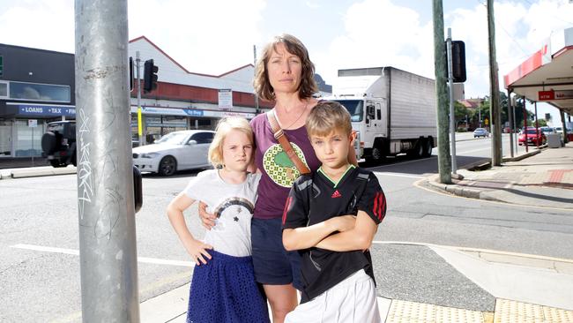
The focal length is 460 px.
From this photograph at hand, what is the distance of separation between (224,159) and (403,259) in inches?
123

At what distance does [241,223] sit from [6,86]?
99.4 ft

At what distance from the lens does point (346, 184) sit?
6.66ft

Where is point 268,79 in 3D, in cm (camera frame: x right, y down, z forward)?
(-10, -46, 258)

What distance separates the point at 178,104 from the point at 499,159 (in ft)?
91.4

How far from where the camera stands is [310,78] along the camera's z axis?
2516 mm

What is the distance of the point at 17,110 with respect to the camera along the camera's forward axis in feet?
87.9

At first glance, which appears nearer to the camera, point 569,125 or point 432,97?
point 432,97

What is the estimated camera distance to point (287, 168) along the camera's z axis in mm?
2311

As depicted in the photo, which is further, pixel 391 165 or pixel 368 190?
pixel 391 165

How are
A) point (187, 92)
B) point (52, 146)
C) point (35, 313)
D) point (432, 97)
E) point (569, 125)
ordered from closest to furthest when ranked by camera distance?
point (52, 146) < point (35, 313) < point (432, 97) < point (187, 92) < point (569, 125)

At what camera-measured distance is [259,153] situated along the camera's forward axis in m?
2.41

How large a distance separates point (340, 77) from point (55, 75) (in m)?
20.6

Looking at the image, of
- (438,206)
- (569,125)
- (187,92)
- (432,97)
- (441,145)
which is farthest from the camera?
(569,125)

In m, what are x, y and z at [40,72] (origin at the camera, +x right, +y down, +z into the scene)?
(-15.48, -5.59, 29.00)

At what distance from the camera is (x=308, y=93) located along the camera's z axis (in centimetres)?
249

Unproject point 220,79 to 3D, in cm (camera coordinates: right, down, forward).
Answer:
(-618, -767, 4325)

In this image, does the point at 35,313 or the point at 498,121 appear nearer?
the point at 35,313

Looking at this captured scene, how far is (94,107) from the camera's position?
1.87 m

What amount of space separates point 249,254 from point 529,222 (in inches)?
248

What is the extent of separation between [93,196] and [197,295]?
0.81 metres

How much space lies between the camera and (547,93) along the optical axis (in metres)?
23.3

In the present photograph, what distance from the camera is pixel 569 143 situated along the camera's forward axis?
41.3 metres
